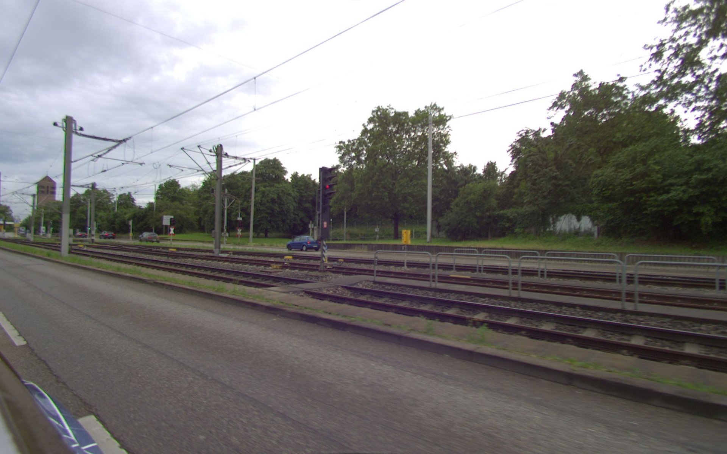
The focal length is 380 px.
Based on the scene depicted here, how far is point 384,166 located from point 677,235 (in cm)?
2472

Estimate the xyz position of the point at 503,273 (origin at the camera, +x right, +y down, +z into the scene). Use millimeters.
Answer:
(5596, 1776, 14545)

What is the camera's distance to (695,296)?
9203 millimetres

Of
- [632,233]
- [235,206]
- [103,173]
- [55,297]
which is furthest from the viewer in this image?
[235,206]

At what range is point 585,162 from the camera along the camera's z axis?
28.5m

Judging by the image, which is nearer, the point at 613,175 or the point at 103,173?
the point at 613,175

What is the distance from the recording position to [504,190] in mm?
41871

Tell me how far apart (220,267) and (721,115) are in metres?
29.0

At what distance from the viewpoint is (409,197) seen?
130ft

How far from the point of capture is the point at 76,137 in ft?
71.1

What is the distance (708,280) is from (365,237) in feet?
193

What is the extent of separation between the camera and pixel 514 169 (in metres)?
44.8

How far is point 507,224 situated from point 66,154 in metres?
30.6

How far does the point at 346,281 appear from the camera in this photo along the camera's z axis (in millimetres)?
11596

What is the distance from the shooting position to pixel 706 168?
1887 cm

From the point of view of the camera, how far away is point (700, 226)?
19.5 meters

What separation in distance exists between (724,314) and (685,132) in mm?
24273

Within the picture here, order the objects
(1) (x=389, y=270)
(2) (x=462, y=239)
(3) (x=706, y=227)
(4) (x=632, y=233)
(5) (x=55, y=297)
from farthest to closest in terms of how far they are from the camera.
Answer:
(2) (x=462, y=239)
(4) (x=632, y=233)
(3) (x=706, y=227)
(1) (x=389, y=270)
(5) (x=55, y=297)

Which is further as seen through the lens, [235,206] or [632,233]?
[235,206]

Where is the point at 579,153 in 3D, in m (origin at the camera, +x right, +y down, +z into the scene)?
(17.24, -5.48, 29.33)

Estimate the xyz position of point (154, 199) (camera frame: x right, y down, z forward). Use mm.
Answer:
(-41571, -5108, 77095)

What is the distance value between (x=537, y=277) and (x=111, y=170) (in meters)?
25.3

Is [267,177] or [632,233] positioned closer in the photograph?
[632,233]
